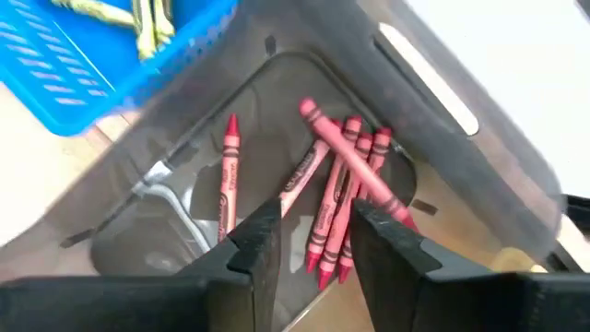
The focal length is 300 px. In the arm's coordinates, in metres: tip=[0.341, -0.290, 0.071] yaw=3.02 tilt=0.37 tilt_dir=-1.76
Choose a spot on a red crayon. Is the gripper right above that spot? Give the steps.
Red crayon: at (323, 225)
Going straight down, the gripper lands at: (308, 196)
Offset right in the image ≈ 0.008 m
Offset up in the image ≈ -0.016 m
Image right, in the arm's axes = (cos(yaw), sin(yaw)) = (cos(3.02), sin(3.02)) = (-0.993, 0.121)
Image up, in the arm's axes = (-sin(yaw), cos(yaw)) = (-0.121, -0.993)
Move = offset right * image right + offset up * image up = 0.008 * (-0.993, 0.121) + (-0.016) * (-0.121, -0.993) = (-0.006, 0.017) m
Goal = tip + move = (0.341, -0.290) + (-0.006, 0.017) = (0.335, -0.273) m
Distance to move = sqrt((-0.006)^2 + 0.017^2) = 0.018 m
Lined up (within 0.02 m)? 0.018 < 0.02, so yes
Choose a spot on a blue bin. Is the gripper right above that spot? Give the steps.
Blue bin: at (75, 73)
Going straight down, the gripper lands at: (308, 196)
Offset right in the image ≈ -0.115 m
Offset up in the image ≈ 0.061 m
Image right, in the arm's axes = (cos(yaw), sin(yaw)) = (cos(3.02), sin(3.02)) = (-0.993, 0.121)
Image up, in the arm's axes = (-sin(yaw), cos(yaw)) = (-0.121, -0.993)
Move = offset right * image right + offset up * image up = -0.115 * (-0.993, 0.121) + 0.061 * (-0.121, -0.993) = (0.107, -0.074) m
Goal = tip + move = (0.341, -0.290) + (0.107, -0.074) = (0.448, -0.364) m
Distance to move = sqrt(0.107^2 + (-0.074)^2) = 0.130 m
Lined up (within 0.02 m)? 0.130 >= 0.02, so no
